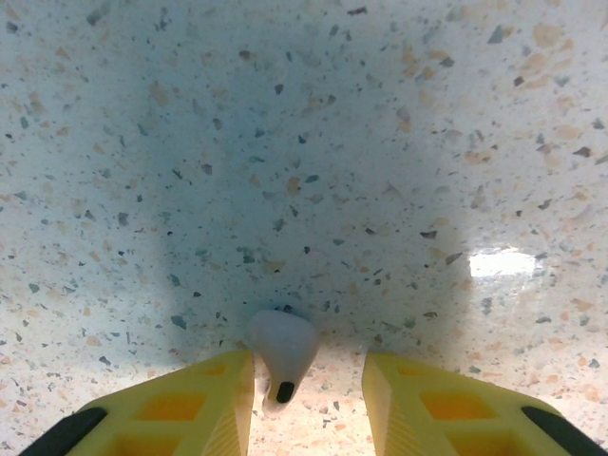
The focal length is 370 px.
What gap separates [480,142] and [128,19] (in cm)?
6.9

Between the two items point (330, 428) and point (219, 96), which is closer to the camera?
point (219, 96)

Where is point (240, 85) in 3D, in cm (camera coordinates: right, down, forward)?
(-1.2, -2.8, 7.0)

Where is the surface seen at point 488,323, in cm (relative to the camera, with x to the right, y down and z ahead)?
(4.1, 2.0, 8.3)

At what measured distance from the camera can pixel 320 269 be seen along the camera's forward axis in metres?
0.083

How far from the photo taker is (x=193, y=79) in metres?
0.071

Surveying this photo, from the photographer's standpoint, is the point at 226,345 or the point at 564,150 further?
the point at 226,345

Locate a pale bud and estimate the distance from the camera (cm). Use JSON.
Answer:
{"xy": [282, 347], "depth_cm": 8.7}

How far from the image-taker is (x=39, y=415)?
0.369 ft

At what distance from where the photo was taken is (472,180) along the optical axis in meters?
0.072

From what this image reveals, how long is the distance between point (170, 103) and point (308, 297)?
0.166 ft

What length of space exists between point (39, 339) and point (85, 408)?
0.166ft

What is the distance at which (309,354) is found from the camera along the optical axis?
8.9cm

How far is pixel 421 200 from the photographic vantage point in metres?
0.074

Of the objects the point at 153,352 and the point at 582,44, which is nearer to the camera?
the point at 582,44

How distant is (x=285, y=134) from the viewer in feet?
0.238

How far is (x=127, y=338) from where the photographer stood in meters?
0.097

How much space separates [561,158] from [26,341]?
5.38 inches
